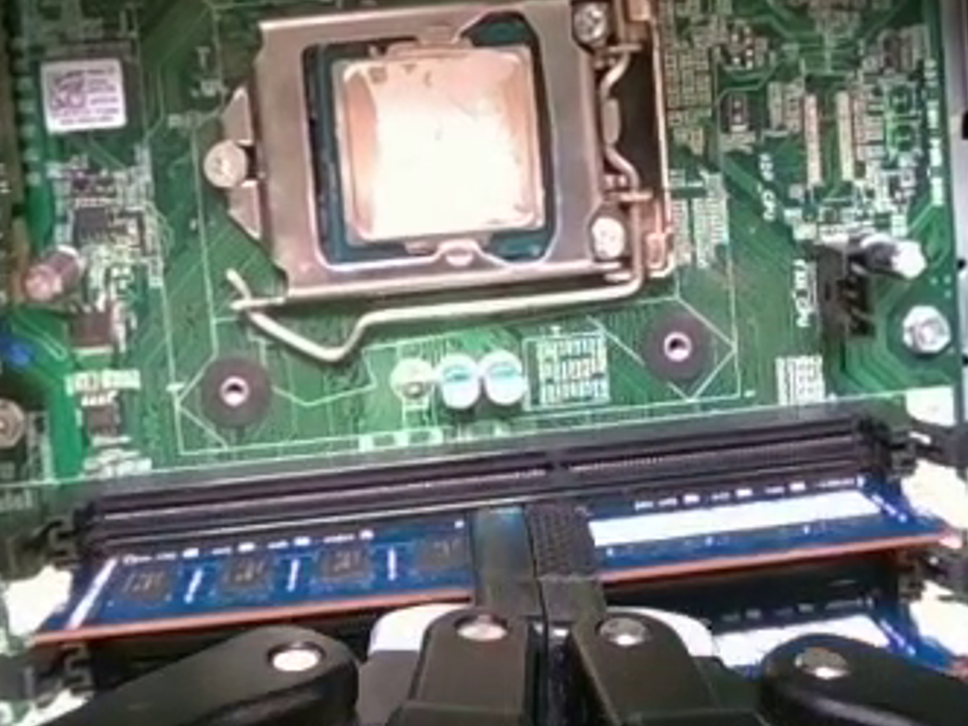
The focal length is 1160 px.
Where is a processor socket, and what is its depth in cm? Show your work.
Position in the image: (453, 144)
Opposite edges: (227, 201), (663, 144)
Span in pixels = sqrt((663 - 227)^2 + (201 - 144)^2) = 440 px
Actual span ≈ 7.3 cm
Distance from the camera = focal length * actual span / span in pixels = 1160 * 7.3 / 440 = 19.2 cm
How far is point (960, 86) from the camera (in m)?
0.203
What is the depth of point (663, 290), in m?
0.195
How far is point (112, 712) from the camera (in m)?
0.098
